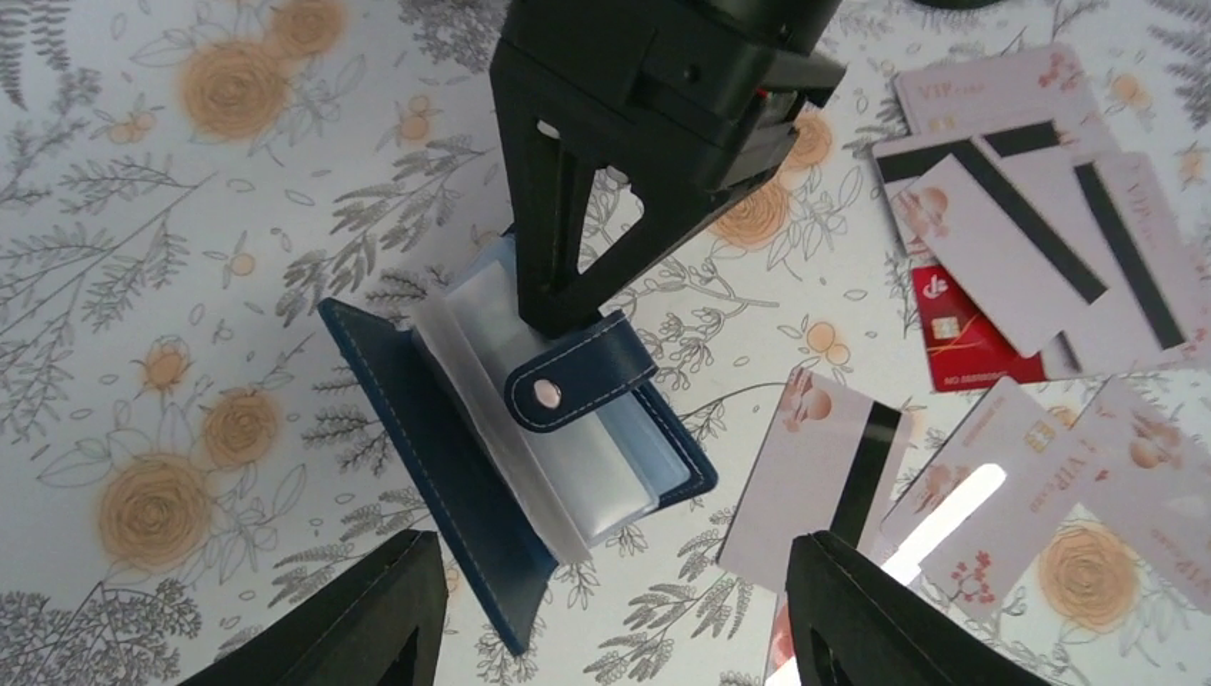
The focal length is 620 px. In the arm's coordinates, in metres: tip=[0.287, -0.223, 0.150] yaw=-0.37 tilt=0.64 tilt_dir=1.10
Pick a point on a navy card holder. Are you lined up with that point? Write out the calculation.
Navy card holder: pixel (594, 363)
Spot straight below the gripper: (598, 516)
Gap right in the image ≈ -0.002 m
Gap up in the image ≈ 0.043 m
Image right, in the arm's axes = (cos(yaw), sin(yaw)) = (cos(-0.37), sin(-0.37)) = (0.932, -0.362)
Image up, in the arm's axes = (-sin(yaw), cos(yaw)) = (0.362, 0.932)
Move = gap right × image right + gap up × image up = -0.002 × (0.932, -0.362) + 0.043 × (0.362, 0.932) = (0.014, 0.041) m
New position = tip + move = (0.287, -0.223) + (0.014, 0.041) = (0.301, -0.182) m
Length of the move = √(0.014² + 0.041²) = 0.043 m
Lined up (within 0.02 m)? 0.043 ≥ 0.02, so no
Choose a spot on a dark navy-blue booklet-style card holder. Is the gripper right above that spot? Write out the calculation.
Dark navy-blue booklet-style card holder: pixel (527, 510)
Spot straight below the gripper: (598, 516)
Gap right in the image ≈ -0.022 m
Gap up in the image ≈ 0.001 m
Image right, in the arm's axes = (cos(yaw), sin(yaw)) = (cos(-0.37), sin(-0.37)) = (0.932, -0.362)
Image up, in the arm's axes = (-sin(yaw), cos(yaw)) = (0.362, 0.932)
Move = gap right × image right + gap up × image up = -0.022 × (0.932, -0.362) + 0.001 × (0.362, 0.932) = (-0.020, 0.009) m
New position = tip + move = (0.287, -0.223) + (-0.020, 0.009) = (0.267, -0.214) m
Length of the move = √((-0.020)² + 0.009²) = 0.022 m
Lined up (within 0.02 m)? 0.022 ≥ 0.02, so no
